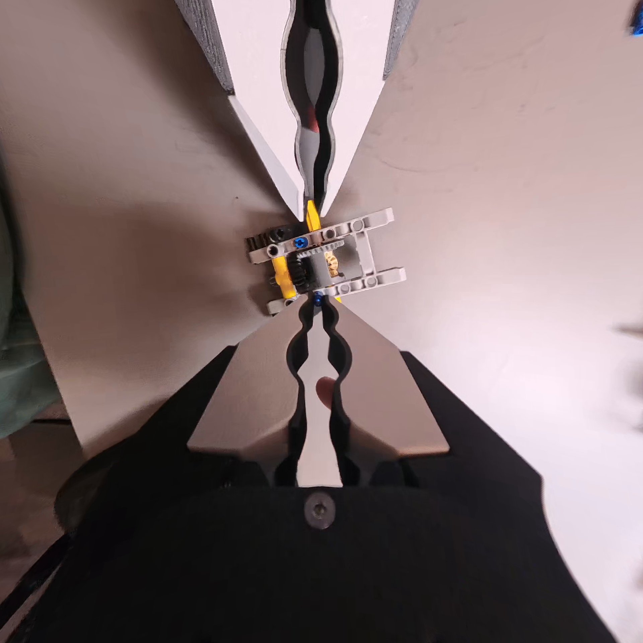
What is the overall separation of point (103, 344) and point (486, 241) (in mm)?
270

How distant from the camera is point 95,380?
0.200 metres

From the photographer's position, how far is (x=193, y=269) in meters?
0.179

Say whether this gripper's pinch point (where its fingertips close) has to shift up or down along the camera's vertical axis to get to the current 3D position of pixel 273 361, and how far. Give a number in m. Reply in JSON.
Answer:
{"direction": "down", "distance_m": 0.028}

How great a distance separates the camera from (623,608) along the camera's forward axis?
9.39 inches

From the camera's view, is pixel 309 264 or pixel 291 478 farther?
pixel 291 478

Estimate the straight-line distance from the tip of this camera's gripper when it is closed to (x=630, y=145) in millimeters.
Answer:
196

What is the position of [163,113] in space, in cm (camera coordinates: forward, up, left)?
(15.8, 12.1, 9.2)

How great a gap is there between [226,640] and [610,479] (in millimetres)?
301

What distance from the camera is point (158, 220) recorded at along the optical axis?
0.172 metres

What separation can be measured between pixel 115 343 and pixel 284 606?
0.211 m

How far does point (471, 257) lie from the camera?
17.2 centimetres

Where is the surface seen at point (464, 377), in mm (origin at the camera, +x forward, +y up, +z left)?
(192, -40, -101)

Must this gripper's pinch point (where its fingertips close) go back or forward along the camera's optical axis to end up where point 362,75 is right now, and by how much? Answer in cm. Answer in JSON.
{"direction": "back", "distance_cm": 4.7}

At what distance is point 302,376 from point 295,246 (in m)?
0.092

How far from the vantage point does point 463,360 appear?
18.9cm

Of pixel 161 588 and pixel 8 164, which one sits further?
pixel 8 164

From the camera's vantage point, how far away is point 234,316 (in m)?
0.186

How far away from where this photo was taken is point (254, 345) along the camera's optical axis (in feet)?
0.316

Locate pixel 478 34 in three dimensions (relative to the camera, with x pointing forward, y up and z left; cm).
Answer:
(14.4, 15.3, -8.4)

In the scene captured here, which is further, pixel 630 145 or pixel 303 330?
pixel 630 145

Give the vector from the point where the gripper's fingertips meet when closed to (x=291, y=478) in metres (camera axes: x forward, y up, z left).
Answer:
(0.053, -0.134, 0.023)

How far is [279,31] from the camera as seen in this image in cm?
9.0

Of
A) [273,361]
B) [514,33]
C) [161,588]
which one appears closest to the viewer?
[161,588]

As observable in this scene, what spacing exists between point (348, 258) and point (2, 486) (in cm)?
184.3

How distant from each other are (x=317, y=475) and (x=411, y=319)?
0.143 metres

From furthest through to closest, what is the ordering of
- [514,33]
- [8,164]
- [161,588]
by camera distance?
1. [8,164]
2. [514,33]
3. [161,588]
